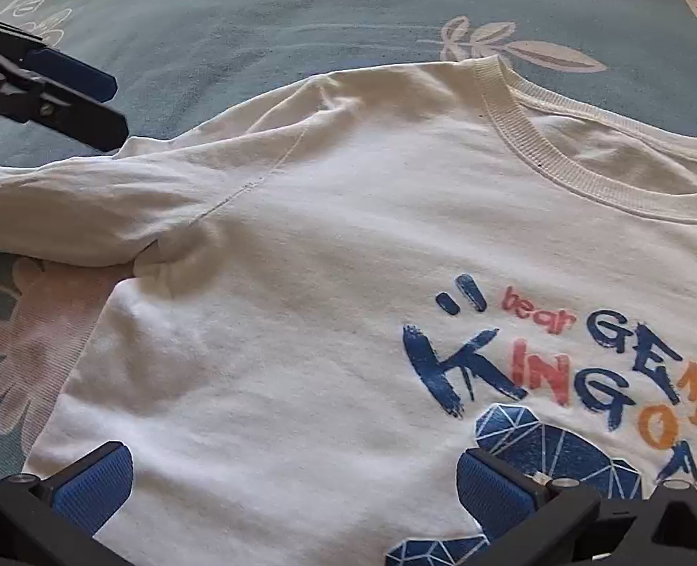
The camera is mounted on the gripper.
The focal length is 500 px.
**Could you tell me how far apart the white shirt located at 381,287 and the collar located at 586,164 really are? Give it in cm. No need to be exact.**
~13 cm

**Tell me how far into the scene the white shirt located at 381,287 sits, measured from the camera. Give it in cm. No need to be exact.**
~21 cm

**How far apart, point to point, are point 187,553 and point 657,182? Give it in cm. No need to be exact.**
~27 cm

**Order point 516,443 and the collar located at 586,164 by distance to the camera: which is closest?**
Point 516,443

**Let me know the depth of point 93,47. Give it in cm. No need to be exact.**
~41 cm

